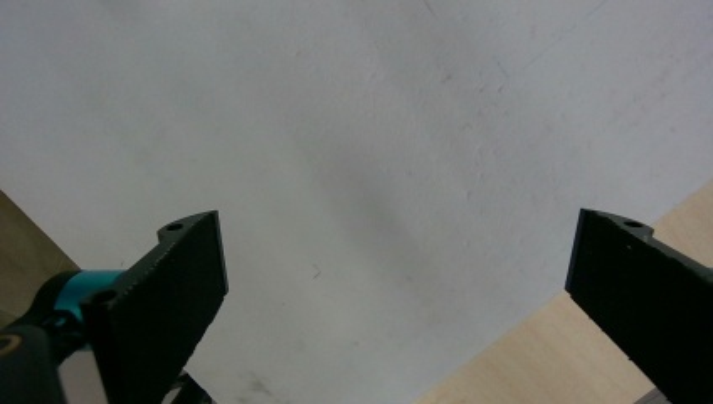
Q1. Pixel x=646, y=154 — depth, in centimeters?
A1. 20.8

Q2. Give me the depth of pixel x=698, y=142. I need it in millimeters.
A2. 208

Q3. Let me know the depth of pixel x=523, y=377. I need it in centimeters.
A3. 25.3

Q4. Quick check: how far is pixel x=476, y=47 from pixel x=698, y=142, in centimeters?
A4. 14.1

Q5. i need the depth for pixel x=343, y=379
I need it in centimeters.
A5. 22.0

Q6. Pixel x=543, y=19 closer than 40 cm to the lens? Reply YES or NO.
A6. YES.

